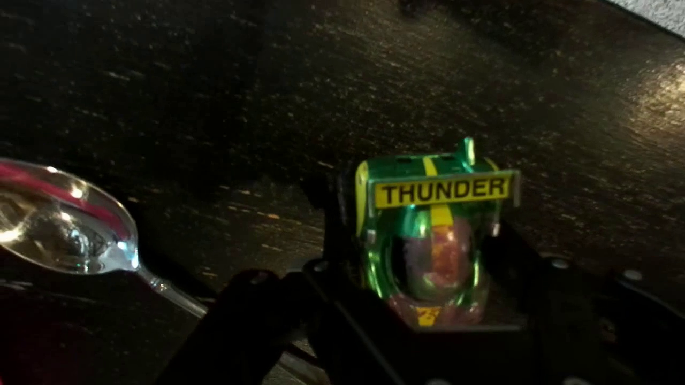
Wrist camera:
How much farther away does the toy car at (428, 235) sit than the spot at pixel (568, 341), in cm? Tell me briefly.
=> 5.3 centimeters more distance.
The spot at pixel (88, 35) or the spot at pixel (381, 354), which one's closer? Answer in a sentence.
=> It looks like the spot at pixel (381, 354) is nearer.
What depth does the camera see the spot at pixel (260, 251) at, in cm? Answer in a sentence.
=> The depth is 19.3 centimeters.
the depth at the spot at pixel (460, 303), in cm? Tell me briefly.
=> 15.2 centimeters from the camera.
whats closer to the camera the spot at pixel (47, 21) or the spot at pixel (630, 192)
Answer in a sentence.
=> The spot at pixel (47, 21) sits closer.
Please compute the straight-line distance between the spot at pixel (630, 192) and the spot at pixel (568, 341). [cm] Answer in a sentence.
=> I get 18.5 centimeters.
Estimate, in the real 3D scene, the distance from the toy car at (428, 235) to the spot at pixel (260, 251). [cm] Answer in a sentence.
=> My estimate is 9.3 centimeters.
